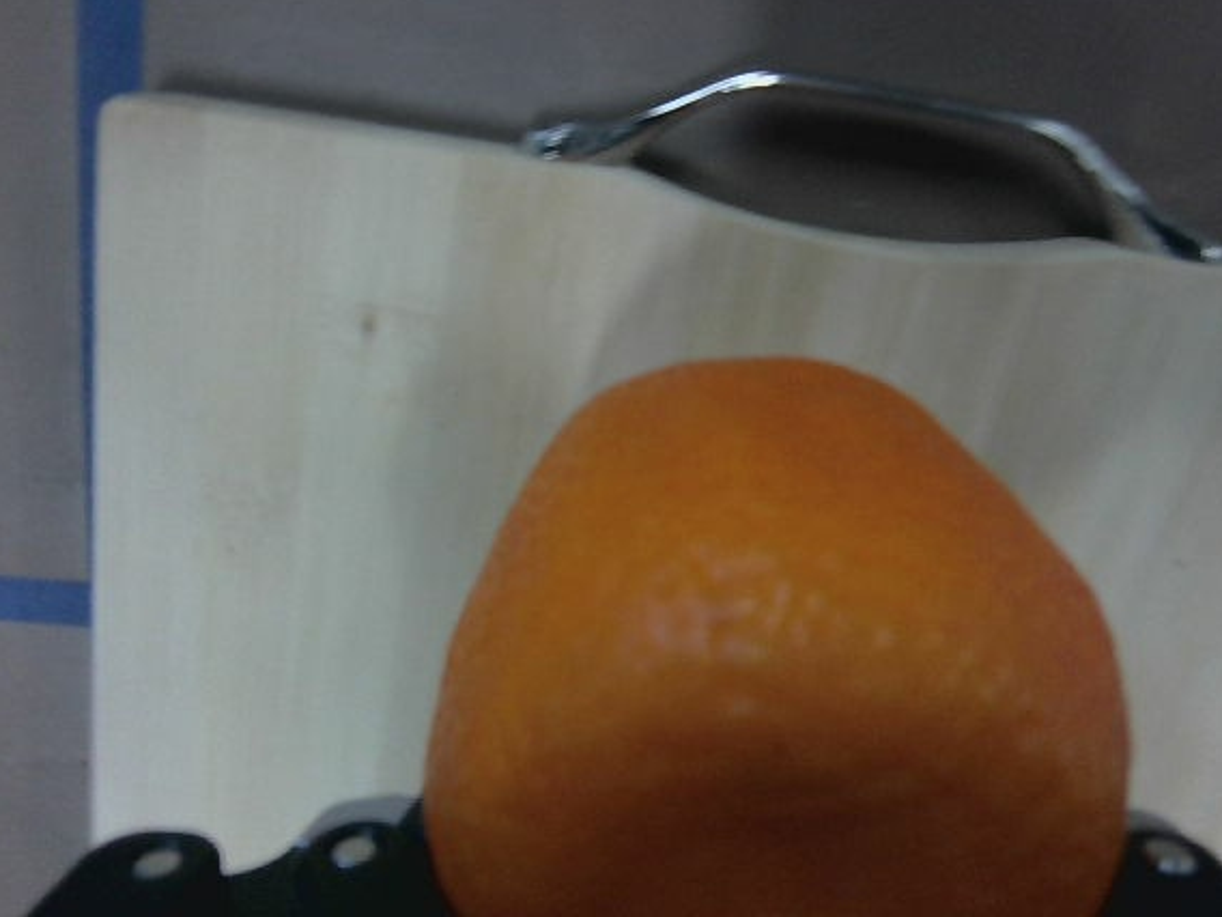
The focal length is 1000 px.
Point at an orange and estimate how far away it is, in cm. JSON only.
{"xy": [782, 668], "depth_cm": 10.6}
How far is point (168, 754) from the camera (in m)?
0.203
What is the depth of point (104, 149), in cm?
16.3
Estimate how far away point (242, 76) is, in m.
0.167
